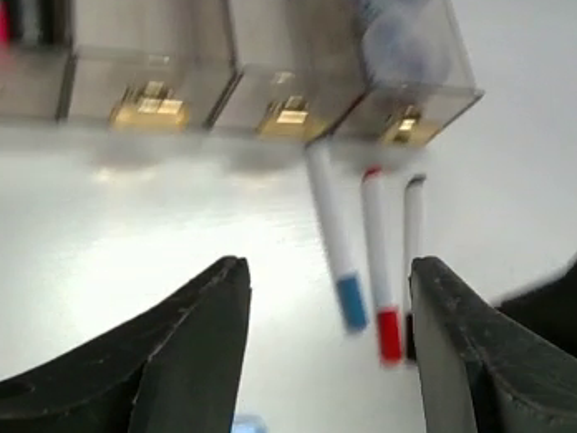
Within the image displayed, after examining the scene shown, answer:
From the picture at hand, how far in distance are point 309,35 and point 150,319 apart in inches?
14.43

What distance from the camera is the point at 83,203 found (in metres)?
0.34

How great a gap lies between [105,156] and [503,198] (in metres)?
0.27

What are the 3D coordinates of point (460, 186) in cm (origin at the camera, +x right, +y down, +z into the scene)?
(12.1, -2.1, 44.7)

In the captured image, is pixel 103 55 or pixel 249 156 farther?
pixel 249 156

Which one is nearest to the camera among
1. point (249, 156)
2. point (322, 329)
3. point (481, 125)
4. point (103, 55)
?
point (103, 55)

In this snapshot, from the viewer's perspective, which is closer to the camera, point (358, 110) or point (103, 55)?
point (103, 55)

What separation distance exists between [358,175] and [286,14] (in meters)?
0.12

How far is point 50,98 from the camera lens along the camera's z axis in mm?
332

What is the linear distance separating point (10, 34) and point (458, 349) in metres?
0.33

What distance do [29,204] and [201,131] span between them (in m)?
0.10

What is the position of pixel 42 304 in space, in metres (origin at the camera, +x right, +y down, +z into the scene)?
(-0.115, 0.041, 0.318)

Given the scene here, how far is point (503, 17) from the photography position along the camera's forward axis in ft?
1.78

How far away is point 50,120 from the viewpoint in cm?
35.2

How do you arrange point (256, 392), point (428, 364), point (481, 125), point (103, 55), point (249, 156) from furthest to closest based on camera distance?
1. point (481, 125)
2. point (249, 156)
3. point (256, 392)
4. point (103, 55)
5. point (428, 364)

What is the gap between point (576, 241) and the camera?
0.47 meters

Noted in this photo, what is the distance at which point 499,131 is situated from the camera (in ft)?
1.59

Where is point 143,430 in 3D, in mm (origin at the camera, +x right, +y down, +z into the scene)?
(-17, 25, 79)

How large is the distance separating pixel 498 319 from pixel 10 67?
0.892 ft

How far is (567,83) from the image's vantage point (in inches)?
21.29

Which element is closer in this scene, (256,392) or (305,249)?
(256,392)

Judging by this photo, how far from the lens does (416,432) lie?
1.198 ft

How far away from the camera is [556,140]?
506 millimetres
